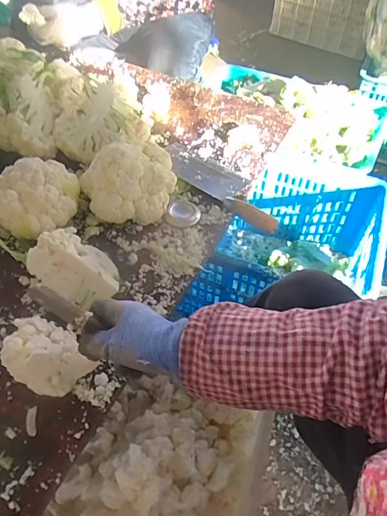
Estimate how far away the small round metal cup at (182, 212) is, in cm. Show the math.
Edge pixels: (164, 214), (201, 214)
Real size ≈ 6.0 cm
Size in pixels = 201 - 164 = 37 px
Focal length ≈ 400 px
Distance from the camera = focal length · real size / size in pixels = 400 · 6.0 / 37 = 64.9 cm
